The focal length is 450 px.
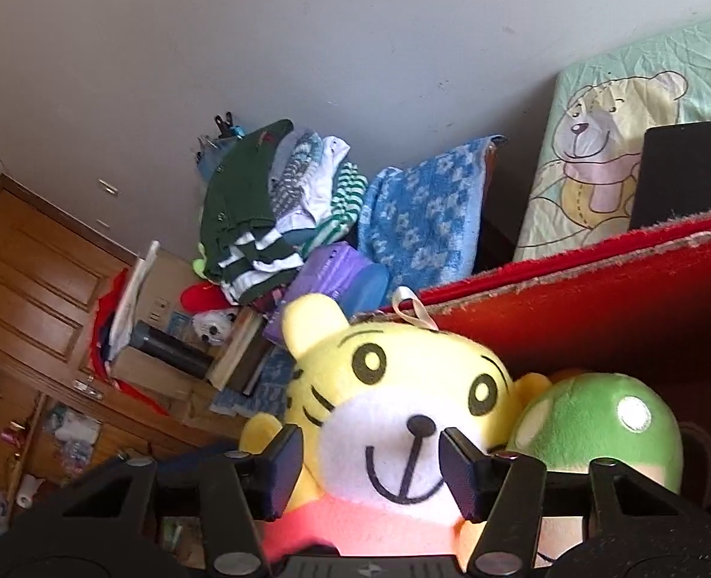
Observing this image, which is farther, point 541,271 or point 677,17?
point 677,17

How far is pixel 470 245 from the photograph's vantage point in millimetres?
460

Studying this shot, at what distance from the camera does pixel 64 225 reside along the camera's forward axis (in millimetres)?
2025

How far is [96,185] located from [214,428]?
103.6 centimetres

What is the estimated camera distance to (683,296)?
0.135 metres

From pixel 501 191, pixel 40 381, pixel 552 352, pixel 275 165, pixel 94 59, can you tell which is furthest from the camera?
pixel 40 381

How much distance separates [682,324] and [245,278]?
0.607 metres

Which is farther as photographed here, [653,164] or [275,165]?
[275,165]

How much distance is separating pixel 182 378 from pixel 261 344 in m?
0.456

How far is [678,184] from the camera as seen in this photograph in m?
0.250

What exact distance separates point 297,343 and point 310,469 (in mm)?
63

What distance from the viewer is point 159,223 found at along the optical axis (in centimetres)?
159.4

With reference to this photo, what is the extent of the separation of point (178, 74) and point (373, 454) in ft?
2.724

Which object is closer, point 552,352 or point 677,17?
point 552,352

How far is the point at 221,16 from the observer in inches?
22.83

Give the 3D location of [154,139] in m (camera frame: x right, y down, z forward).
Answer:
(-0.509, -0.387, 1.010)

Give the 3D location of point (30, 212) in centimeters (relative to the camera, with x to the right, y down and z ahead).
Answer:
(-175.7, -44.8, 192.2)

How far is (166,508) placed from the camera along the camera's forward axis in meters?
0.080

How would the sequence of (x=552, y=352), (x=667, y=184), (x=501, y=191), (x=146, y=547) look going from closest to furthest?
(x=146, y=547) → (x=552, y=352) → (x=667, y=184) → (x=501, y=191)

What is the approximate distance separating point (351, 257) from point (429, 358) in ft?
1.226

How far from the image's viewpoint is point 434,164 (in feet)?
1.920

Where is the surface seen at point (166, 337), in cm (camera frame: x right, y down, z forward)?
(-38.7, 9.4, 85.5)

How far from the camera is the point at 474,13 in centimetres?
44.6
